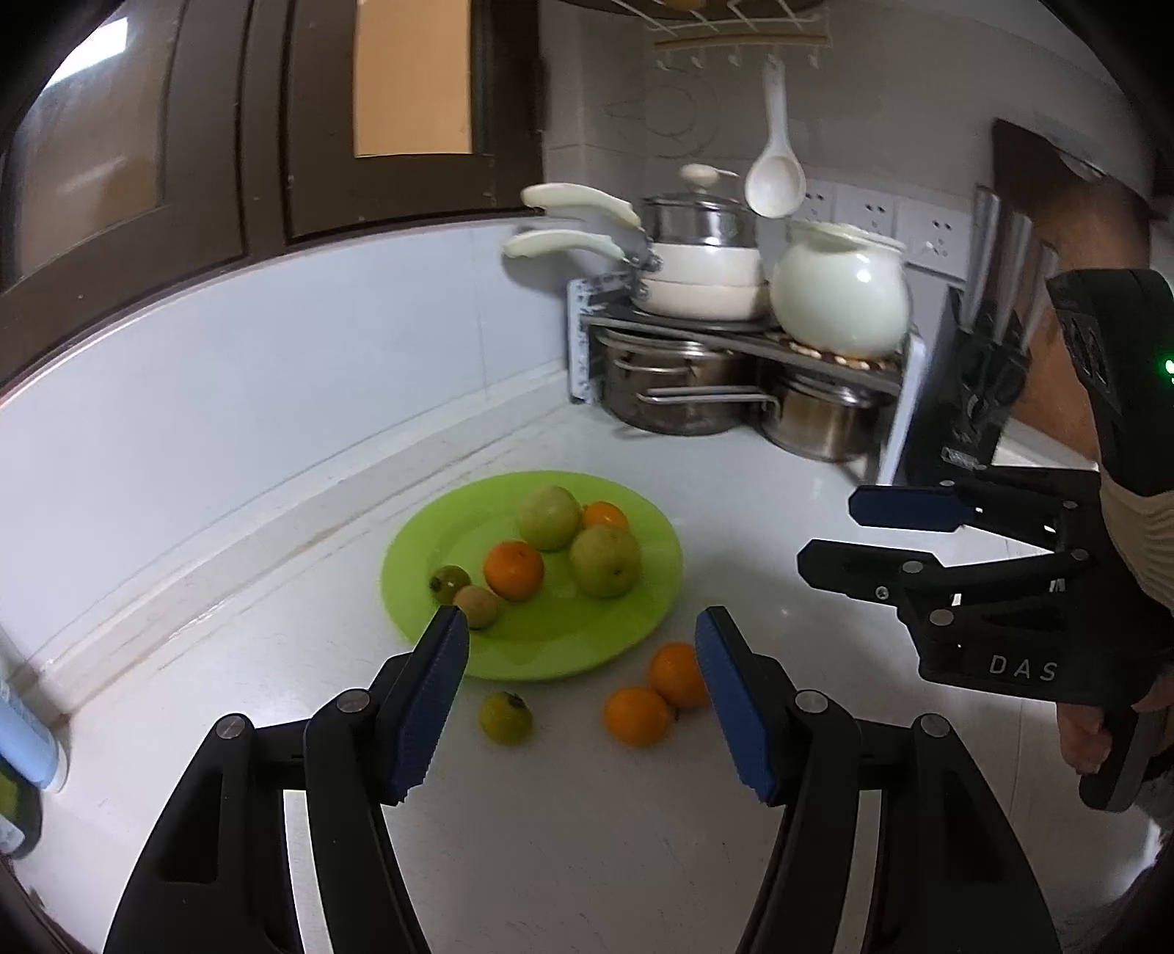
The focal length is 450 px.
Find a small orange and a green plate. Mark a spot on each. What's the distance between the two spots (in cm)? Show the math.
Small orange: at (511, 568), depth ≈ 28.5 cm
Green plate: at (556, 634), depth ≈ 27.4 cm
Offset in the image plane ≈ 5.0 cm
Depth offset = 28.5 − 27.4 = 1.1 cm
Distance = √(offset in the image plane² + depth offset²) = √(5.0² + 1.1²) = 5.1 cm
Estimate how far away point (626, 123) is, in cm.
43.0
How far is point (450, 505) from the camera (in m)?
0.38
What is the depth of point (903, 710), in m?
0.21
